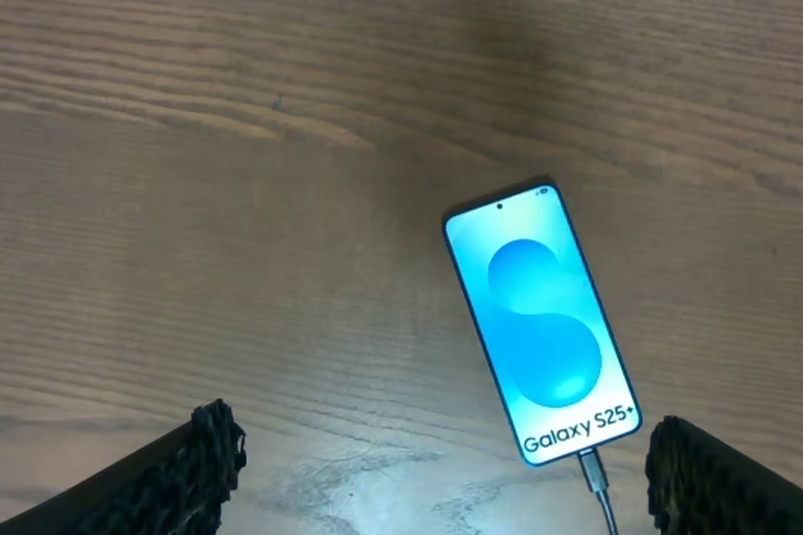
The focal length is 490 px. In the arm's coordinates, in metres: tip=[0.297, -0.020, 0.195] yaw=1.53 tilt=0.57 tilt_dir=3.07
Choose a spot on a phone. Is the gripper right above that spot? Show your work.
Phone: pixel (566, 392)
Going straight down, the gripper lands at: (435, 365)
Offset right in the image ≈ 0.076 m
Offset up in the image ≈ -0.014 m
Image right, in the arm's axes = (cos(yaw), sin(yaw)) = (cos(1.53), sin(1.53)) = (0.041, 0.999)
Image up, in the arm's axes = (-sin(yaw), cos(yaw)) = (-0.999, 0.041)
Move = offset right × image right + offset up × image up = 0.076 × (0.041, 0.999) + (-0.014) × (-0.999, 0.041) = (0.017, 0.075) m
Goal = tip + move = (0.297, -0.020) + (0.017, 0.075) = (0.314, 0.055) m
Length of the move = √(0.017² + 0.075²) = 0.077 m
Lined up (within 0.02 m)? 0.077 ≥ 0.02, so no
